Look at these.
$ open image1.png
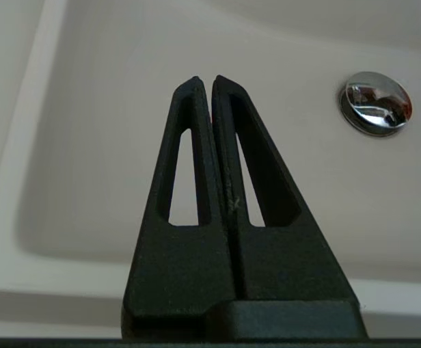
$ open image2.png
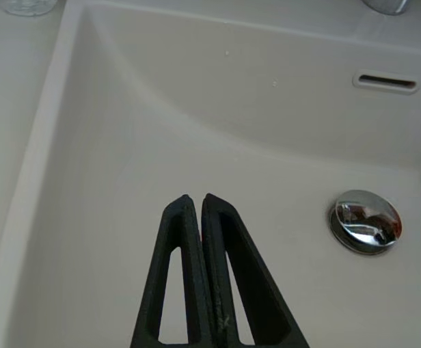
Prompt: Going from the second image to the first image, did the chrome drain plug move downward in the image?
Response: no

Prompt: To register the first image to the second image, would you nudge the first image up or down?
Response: down

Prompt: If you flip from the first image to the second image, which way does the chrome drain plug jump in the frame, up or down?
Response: down

